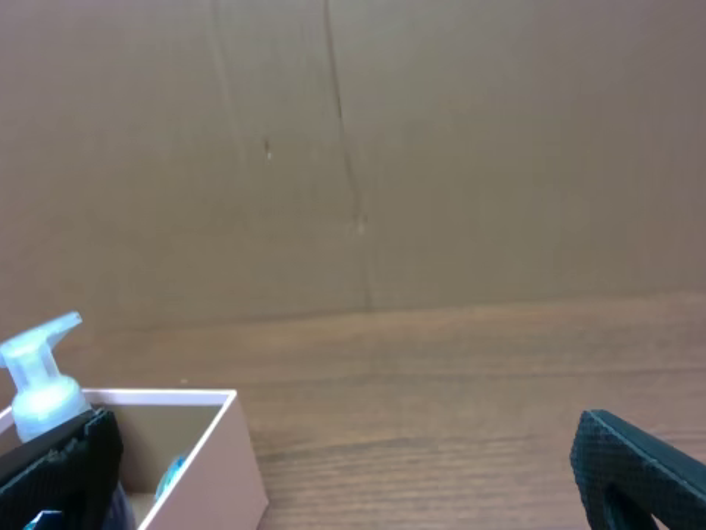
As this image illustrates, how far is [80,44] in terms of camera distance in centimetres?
58.7

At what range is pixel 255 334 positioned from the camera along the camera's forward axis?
654mm

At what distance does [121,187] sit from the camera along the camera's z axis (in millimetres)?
650

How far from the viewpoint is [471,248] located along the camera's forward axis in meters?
0.614

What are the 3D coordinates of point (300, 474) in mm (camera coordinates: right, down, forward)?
(-43, 174, 394)

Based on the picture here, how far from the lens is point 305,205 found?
62.4cm

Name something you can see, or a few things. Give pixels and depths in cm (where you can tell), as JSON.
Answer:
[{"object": "box", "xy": [191, 436]}, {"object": "cardboard wall", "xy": [344, 147], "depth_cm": 59.0}]

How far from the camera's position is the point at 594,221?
58.0 centimetres

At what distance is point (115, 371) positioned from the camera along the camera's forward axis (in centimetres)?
61.6

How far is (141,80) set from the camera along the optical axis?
0.593 metres

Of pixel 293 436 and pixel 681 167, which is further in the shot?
pixel 681 167

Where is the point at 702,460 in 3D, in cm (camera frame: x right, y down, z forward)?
(25.3, 14.1, 35.0)

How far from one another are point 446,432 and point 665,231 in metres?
0.377

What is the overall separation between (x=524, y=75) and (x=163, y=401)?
19.32 inches

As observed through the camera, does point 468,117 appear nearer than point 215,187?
Yes

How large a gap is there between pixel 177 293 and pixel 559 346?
1.700 ft

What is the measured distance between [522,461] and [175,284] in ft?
1.713
